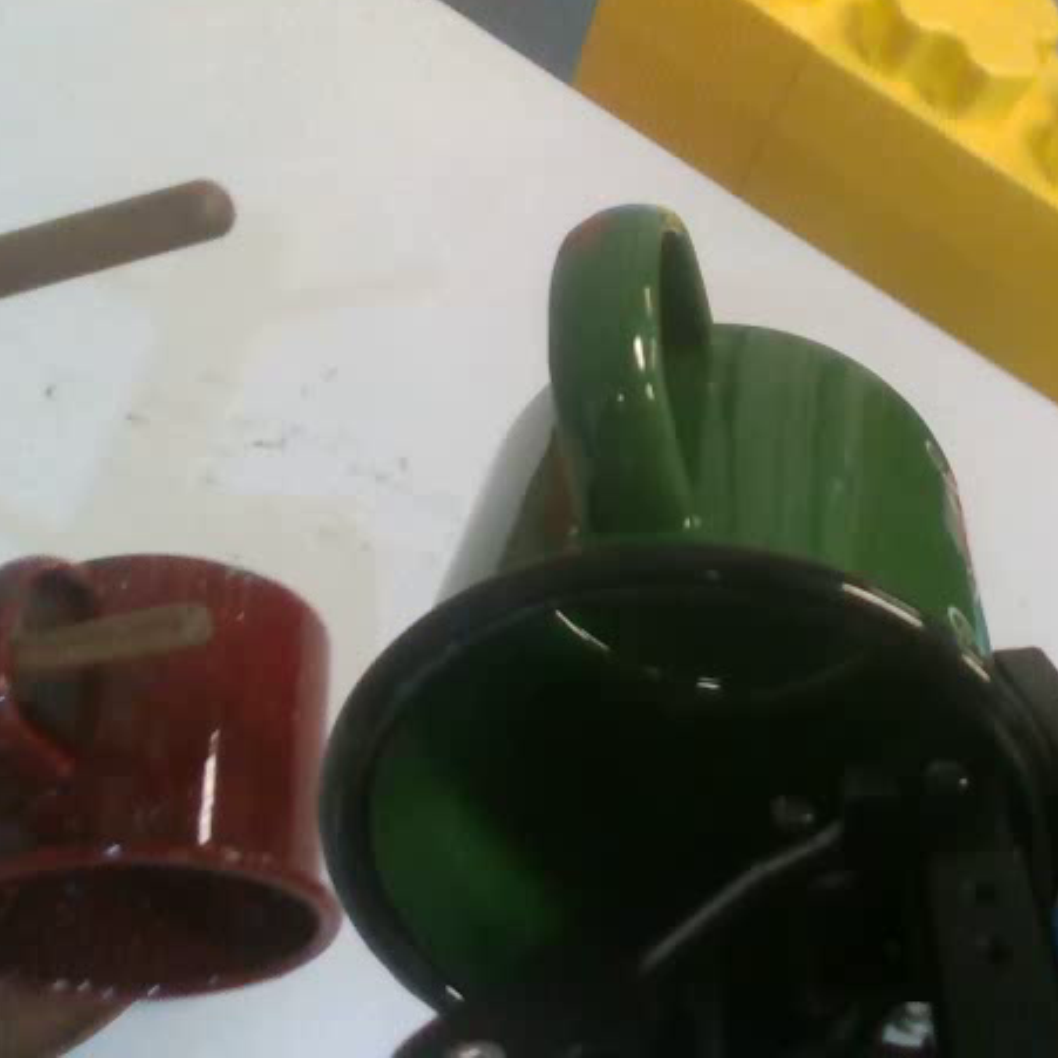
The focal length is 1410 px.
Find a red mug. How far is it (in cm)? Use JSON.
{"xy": [148, 754], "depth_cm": 33.7}
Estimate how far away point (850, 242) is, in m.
1.04
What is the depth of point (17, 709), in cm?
31.6
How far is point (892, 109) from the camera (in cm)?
94.7
